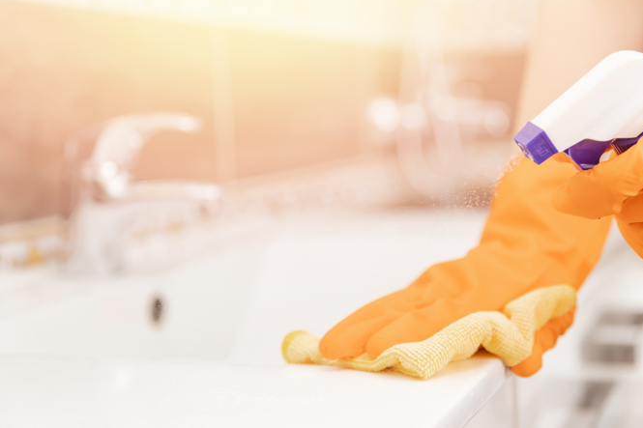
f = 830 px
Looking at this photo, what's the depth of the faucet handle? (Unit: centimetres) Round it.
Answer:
80 centimeters
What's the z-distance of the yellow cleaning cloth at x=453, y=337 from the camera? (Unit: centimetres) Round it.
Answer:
48 centimeters
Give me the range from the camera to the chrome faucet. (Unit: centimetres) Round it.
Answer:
80 centimeters
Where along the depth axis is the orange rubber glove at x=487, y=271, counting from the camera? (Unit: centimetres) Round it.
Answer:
55 centimeters
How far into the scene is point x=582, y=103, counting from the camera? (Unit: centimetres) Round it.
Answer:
41 centimeters
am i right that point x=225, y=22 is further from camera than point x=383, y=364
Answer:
Yes
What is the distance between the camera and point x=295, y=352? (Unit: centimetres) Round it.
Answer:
51 centimeters
